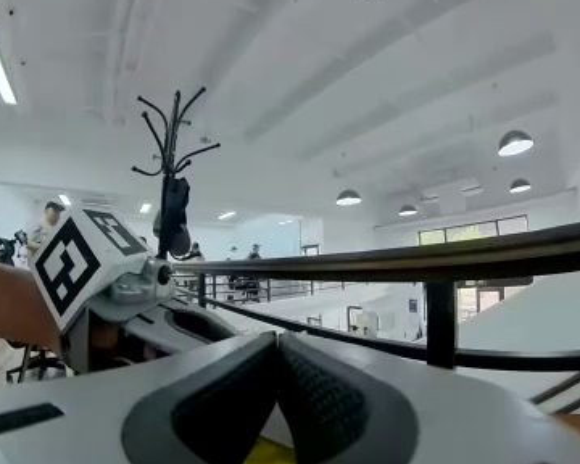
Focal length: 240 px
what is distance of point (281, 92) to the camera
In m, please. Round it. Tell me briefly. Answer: Its depth is about 4.3 meters.
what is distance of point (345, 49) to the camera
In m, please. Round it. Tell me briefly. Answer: Its depth is about 3.2 meters.
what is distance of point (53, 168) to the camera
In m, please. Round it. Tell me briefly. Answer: Its depth is about 4.5 meters.
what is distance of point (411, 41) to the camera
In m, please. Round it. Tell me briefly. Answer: Its depth is about 3.0 meters.
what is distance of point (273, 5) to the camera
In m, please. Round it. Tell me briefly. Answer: Its depth is about 2.3 meters.
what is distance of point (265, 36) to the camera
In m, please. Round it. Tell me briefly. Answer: Its depth is about 2.9 meters.
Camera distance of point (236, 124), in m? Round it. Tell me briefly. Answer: 5.2 meters.
